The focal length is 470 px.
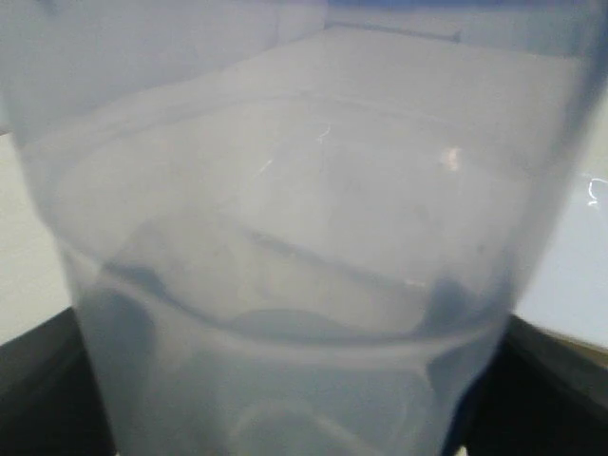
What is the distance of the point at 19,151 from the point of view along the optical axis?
34.1 centimetres

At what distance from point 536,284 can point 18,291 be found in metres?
0.263

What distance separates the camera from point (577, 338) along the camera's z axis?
21.7 cm

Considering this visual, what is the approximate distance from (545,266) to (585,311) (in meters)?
0.036

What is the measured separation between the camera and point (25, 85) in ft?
1.233

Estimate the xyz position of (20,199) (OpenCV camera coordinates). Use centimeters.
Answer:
(-17.7, -0.4, 29.7)

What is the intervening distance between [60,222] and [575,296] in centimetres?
28.7

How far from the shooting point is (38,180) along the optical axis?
12.25 inches

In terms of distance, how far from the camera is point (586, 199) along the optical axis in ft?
1.102

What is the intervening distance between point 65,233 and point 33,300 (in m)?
0.055

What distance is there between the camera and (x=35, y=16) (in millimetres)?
395

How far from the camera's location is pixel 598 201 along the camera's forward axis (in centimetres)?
33.2

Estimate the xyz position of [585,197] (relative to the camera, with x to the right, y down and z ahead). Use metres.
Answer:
(0.202, -0.007, 0.337)

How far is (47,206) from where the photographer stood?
0.289m

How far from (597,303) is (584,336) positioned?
0.031 m

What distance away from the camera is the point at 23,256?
25.0cm

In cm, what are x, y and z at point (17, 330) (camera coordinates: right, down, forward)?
(-12.5, 5.4, 20.8)
